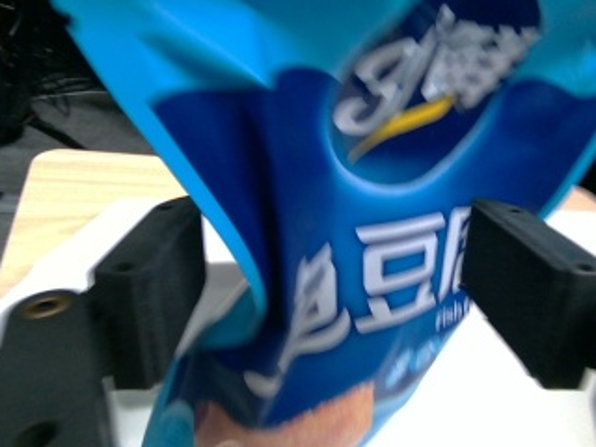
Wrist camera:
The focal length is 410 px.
Quick one: depth of the pouch at (x=360, y=280)?

0.105 meters

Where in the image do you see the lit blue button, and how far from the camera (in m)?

no lit blue button visible

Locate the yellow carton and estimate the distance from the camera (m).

can't see any yellow carton

Ranking pixel (x=503, y=425) and pixel (x=250, y=382) by distance from the camera, which comes out farther?

pixel (x=503, y=425)

Can you measure pixel (x=570, y=371) to pixel (x=507, y=118)?

0.065 meters

